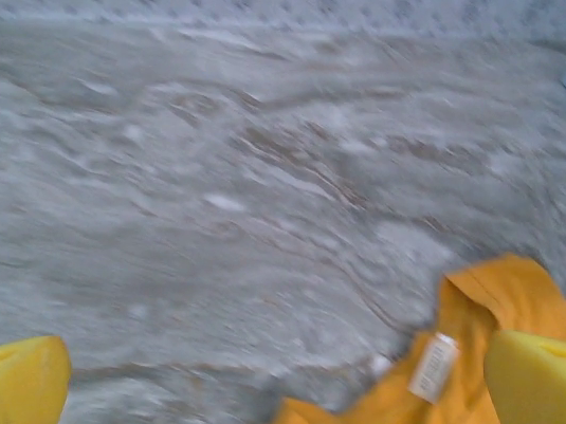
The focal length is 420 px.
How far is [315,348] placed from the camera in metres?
0.300

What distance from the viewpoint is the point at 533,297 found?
322 mm

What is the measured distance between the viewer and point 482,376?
10.61 inches

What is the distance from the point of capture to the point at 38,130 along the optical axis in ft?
1.161

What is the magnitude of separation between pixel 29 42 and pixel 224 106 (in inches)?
8.46

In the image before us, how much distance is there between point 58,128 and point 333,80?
0.299 meters

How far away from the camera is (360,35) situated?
55.6cm

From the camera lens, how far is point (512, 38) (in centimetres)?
64.5

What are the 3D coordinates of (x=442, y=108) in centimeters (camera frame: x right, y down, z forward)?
(19.1, -12.4, 50.0)

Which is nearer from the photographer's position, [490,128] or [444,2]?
[490,128]

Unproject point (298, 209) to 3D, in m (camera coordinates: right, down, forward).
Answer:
(0.014, -0.002, 0.367)

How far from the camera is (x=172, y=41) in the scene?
0.463 meters

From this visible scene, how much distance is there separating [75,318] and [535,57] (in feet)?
2.284

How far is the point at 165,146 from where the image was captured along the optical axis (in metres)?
0.375

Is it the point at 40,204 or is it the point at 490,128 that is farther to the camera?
the point at 490,128

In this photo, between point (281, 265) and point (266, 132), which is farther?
point (266, 132)

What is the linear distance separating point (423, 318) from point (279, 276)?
0.390 ft
